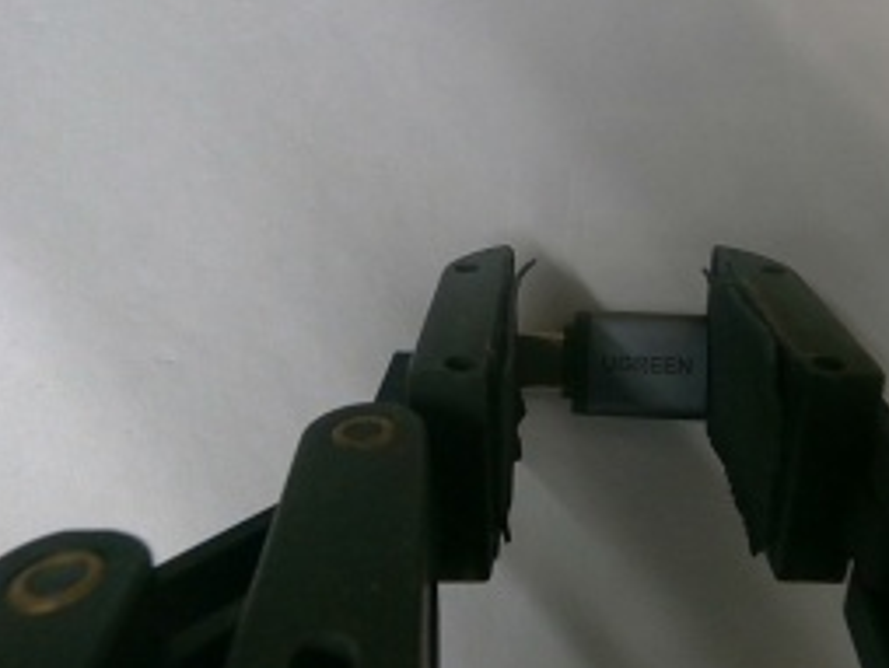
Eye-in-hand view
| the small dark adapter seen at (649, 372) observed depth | 9 cm |
